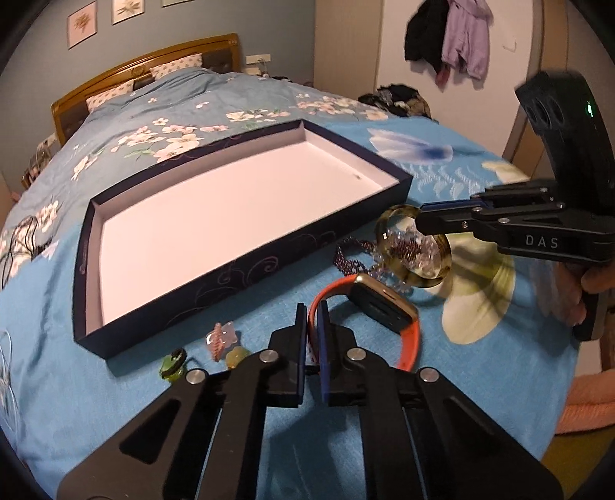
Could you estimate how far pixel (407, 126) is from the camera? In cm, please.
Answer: Its depth is about 39.9 cm.
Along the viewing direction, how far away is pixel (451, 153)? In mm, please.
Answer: Approximately 321 mm.
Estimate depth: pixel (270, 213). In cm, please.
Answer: Estimated at 20.7 cm.
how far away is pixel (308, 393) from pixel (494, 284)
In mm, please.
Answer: ~173 mm
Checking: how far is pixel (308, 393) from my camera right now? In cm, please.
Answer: Around 11.2 cm.
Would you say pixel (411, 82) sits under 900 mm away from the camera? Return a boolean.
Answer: False
